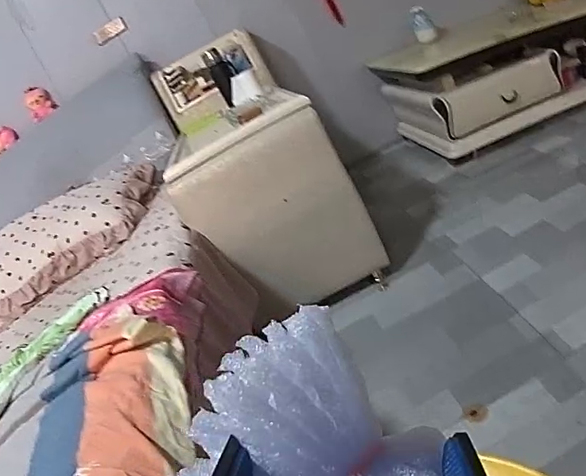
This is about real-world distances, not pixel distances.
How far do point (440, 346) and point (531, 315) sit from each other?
0.773ft

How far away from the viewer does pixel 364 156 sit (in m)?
2.55

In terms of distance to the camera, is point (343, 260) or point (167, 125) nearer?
point (343, 260)

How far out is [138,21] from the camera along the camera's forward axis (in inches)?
84.46

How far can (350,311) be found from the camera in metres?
1.43

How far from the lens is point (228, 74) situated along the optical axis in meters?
1.92

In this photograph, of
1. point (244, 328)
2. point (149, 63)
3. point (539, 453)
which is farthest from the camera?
point (149, 63)

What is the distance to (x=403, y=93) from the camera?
214.2 cm

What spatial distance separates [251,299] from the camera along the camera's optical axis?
4.506ft

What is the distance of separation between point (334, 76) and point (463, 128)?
2.629 feet

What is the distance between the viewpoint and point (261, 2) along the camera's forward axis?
2.21m

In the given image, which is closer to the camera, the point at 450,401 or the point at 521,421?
the point at 521,421

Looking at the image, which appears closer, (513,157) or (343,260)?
(343,260)

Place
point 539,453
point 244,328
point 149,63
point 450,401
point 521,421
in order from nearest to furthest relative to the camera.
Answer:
point 539,453 → point 521,421 → point 450,401 → point 244,328 → point 149,63

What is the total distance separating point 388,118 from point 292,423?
2531mm

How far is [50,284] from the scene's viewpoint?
5.539ft

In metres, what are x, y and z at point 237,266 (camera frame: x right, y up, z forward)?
(-0.159, -0.080, 1.396)

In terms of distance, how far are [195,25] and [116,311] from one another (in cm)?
180.3

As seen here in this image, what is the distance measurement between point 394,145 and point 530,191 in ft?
3.40

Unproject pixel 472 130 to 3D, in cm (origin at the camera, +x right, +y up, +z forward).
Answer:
(71.4, 45.8, 187.2)

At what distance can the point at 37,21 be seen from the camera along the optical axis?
6.710ft

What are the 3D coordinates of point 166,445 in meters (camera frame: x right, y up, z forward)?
(-0.145, -0.222, 0.491)

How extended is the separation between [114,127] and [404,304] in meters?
1.46
